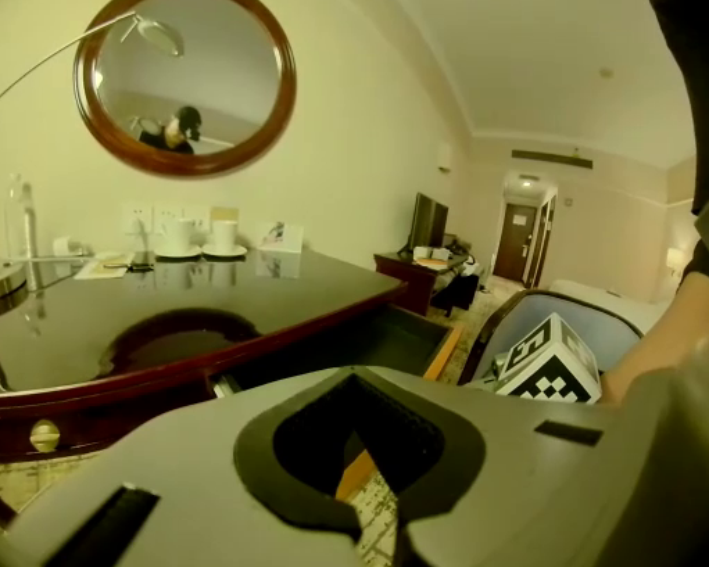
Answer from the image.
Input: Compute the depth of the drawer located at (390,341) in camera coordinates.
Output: The z-distance from the camera to the drawer located at (390,341) is 48.2 cm.
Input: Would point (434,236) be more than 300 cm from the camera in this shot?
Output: No.
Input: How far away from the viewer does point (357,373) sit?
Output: From the viewpoint of this photo, point (357,373) is 10.4 cm away.
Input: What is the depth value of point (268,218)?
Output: Point (268,218) is at a depth of 78.6 cm.
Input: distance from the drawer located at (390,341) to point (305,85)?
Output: The distance of the drawer located at (390,341) from point (305,85) is about 106.2 cm.
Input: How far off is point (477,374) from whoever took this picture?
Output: The camera is separated from point (477,374) by 74.1 cm.
